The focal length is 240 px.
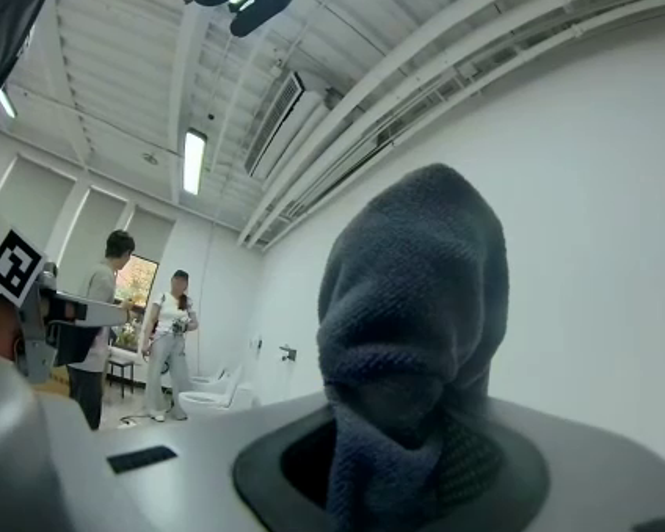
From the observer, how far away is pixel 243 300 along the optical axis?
151.66 inches

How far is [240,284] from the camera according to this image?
12.764 feet

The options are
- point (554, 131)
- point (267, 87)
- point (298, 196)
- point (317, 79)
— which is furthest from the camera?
point (298, 196)

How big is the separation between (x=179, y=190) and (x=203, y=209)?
0.502 metres

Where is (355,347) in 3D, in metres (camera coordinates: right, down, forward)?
(0.007, 0.028, 0.078)

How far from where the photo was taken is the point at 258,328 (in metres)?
3.197

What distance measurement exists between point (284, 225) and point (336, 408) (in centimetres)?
332.9

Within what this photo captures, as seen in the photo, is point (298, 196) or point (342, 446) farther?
point (298, 196)

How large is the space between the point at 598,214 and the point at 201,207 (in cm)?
436.4

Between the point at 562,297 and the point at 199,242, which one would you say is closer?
the point at 562,297

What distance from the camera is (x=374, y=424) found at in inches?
2.79

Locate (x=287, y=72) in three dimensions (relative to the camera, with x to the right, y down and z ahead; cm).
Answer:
(-39.4, -138.3, 149.7)

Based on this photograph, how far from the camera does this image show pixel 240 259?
3.979 m

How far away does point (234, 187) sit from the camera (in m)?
3.122

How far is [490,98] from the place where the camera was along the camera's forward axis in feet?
3.057

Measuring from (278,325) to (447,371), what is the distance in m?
2.574

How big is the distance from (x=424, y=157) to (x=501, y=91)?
57.3 cm

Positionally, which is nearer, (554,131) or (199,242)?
(554,131)

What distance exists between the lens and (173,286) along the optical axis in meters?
2.545

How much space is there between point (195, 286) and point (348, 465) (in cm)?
411.2

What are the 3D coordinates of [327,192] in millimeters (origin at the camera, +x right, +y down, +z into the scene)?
(-66, -694, 2228)

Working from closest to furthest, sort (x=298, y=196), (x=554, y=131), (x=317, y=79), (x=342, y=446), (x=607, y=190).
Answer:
(x=342, y=446) < (x=607, y=190) < (x=554, y=131) < (x=317, y=79) < (x=298, y=196)

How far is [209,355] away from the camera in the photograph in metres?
3.449
